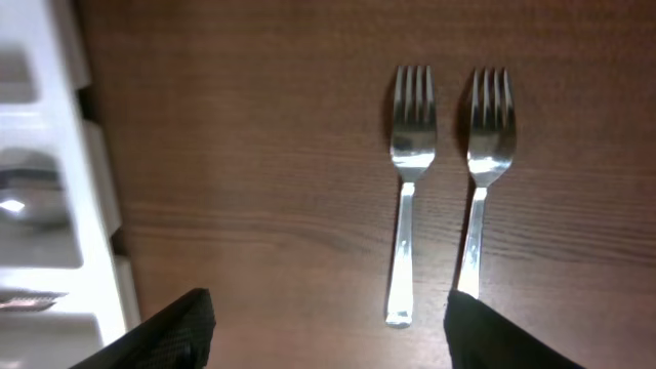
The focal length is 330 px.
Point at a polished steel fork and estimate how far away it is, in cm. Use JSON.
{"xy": [413, 129], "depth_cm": 20.2}
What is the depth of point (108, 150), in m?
0.238
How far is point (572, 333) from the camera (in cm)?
24.1
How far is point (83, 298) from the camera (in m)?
0.272
